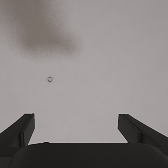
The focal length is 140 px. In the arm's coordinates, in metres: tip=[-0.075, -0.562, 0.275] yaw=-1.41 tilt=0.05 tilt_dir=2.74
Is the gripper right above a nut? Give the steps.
Nut: pixel (50, 82)
Spot straight below the gripper: (70, 75)
Gap right in the picture ≈ -0.049 m
Gap up in the picture ≈ -0.015 m
Picture right, in the arm's axes = (cos(yaw), sin(yaw)) = (cos(-1.41), sin(-1.41)) = (0.160, -0.987)
Picture up, in the arm's axes = (-sin(yaw), cos(yaw)) = (0.987, 0.160)
Move = gap right × picture right + gap up × picture up = -0.049 × (0.160, -0.987) + (-0.015) × (0.987, 0.160) = (-0.023, 0.046) m
Target = tip + move = (-0.075, -0.562) + (-0.023, 0.046) = (-0.098, -0.516) m
Distance to move = √((-0.023)² + 0.046²) = 0.051 m
Lined up (within 0.02 m)? 0.051 ≥ 0.02, so no
